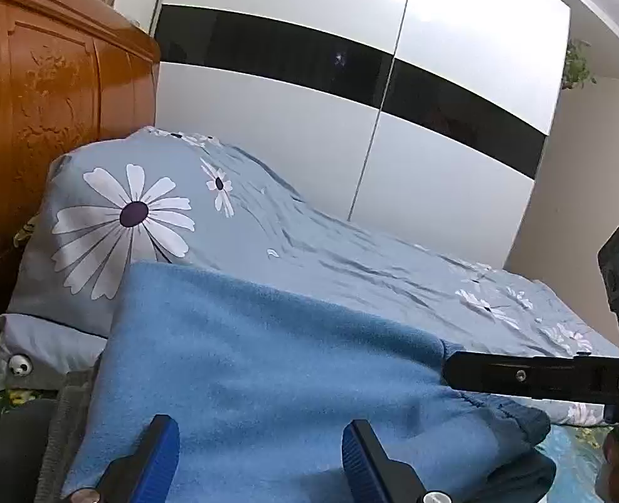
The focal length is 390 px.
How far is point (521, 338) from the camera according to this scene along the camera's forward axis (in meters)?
0.945

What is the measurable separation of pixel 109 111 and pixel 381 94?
130.7 centimetres

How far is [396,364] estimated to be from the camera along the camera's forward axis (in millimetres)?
196

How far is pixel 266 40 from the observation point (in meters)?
1.561

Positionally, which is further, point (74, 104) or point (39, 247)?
point (74, 104)

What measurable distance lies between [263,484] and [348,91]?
1808 mm

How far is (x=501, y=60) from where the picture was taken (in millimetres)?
1726

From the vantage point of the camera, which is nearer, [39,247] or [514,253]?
[39,247]

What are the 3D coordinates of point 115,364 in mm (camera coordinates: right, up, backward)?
(-69, -39, -120)

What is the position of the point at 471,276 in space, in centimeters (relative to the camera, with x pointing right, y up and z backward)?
(64.5, -7.6, -143.3)

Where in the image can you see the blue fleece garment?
[288,384]

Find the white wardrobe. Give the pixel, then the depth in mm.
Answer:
(345, 69), 1659 mm

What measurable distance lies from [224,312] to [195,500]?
0.293 feet

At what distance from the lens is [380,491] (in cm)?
7.8

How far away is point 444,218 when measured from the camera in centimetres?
198.6

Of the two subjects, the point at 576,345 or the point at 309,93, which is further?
the point at 309,93

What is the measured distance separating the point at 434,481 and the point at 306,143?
1.723 m

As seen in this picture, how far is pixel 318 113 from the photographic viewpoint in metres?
1.712

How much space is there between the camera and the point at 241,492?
102 mm
